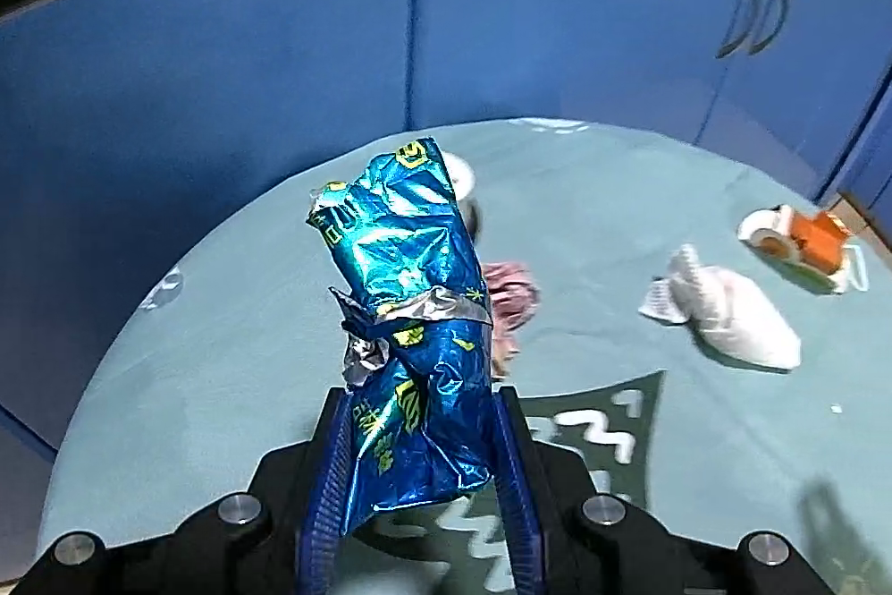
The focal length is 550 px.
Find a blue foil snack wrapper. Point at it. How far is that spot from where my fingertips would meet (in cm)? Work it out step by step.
Where the fingertips would meet: pixel (420, 422), depth: about 13.1 cm
Blue foil snack wrapper: pixel (416, 305), depth: about 11.6 cm
Forward = object depth - fingertip depth = 11.6 - 13.1 = -1.5 cm
Right of the fingertips: about -0.1 cm
Down from the fingertips: about -2.9 cm
Total distance = sqrt(forward^2 + right^2 + down^2) = sqrt((-1.5)^2 + (-0.1)^2 + (-2.9)^2) = 3.3 cm
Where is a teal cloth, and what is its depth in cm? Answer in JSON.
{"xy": [823, 454], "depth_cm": 21.8}
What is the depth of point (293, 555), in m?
0.070
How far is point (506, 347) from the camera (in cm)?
24.5
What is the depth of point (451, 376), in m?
0.113
